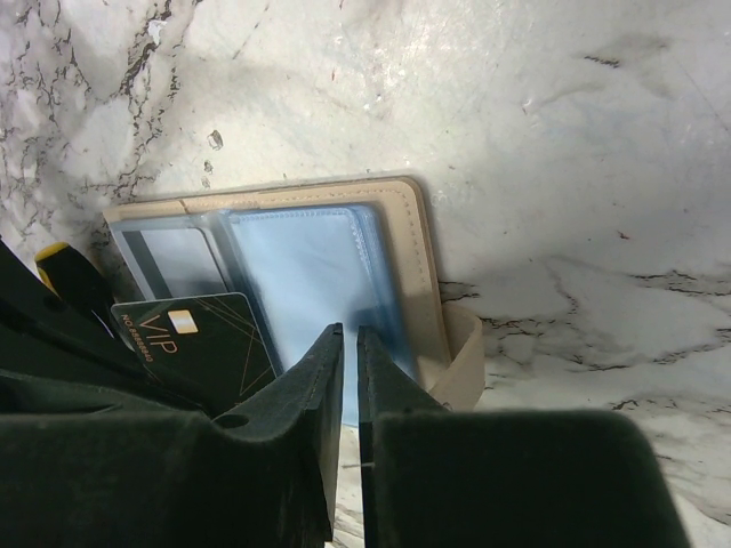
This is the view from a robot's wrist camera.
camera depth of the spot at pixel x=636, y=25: 8 cm.
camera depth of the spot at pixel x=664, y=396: 11 cm.
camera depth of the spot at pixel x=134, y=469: 3 cm.
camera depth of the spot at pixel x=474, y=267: 13 cm.
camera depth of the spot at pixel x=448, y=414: 3 cm.
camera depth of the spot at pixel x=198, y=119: 15 cm.
